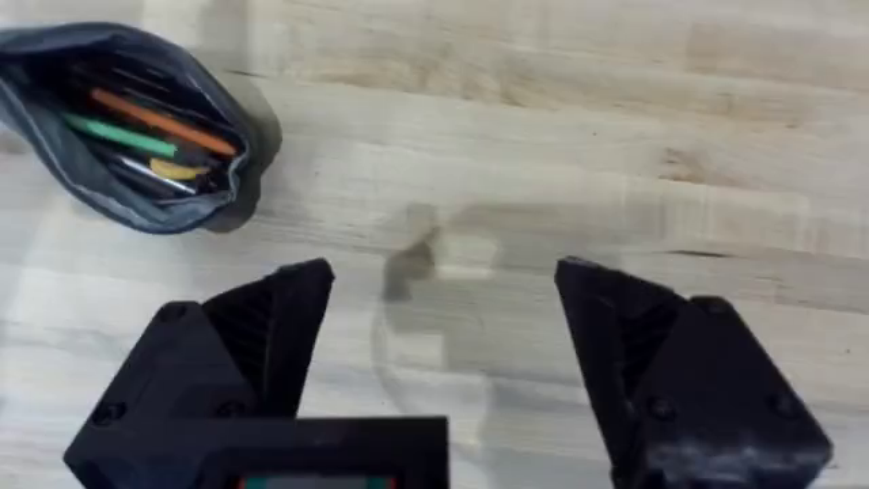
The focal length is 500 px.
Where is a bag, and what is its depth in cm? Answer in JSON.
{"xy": [44, 48], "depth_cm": 32.2}
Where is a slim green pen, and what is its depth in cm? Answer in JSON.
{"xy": [91, 127], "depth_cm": 37.3}
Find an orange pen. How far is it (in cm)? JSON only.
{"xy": [209, 141], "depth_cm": 37.8}
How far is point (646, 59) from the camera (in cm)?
41.4
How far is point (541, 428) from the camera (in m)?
0.412
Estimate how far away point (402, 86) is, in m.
0.414
